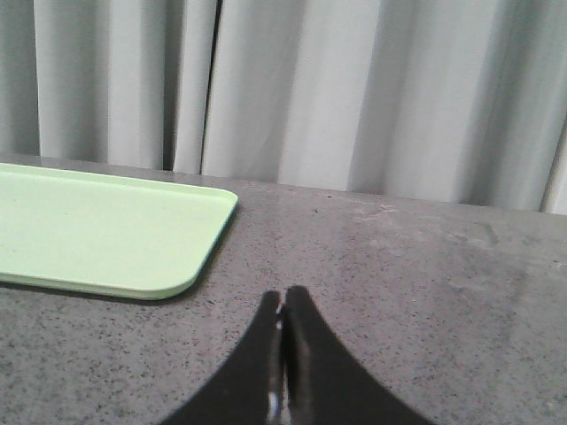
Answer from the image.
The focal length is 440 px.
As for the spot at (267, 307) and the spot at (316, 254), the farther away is the spot at (316, 254).
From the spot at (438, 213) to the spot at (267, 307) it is 55.8 cm.
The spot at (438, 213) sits 61.3 cm from the camera.
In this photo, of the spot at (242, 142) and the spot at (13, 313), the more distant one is the spot at (242, 142).
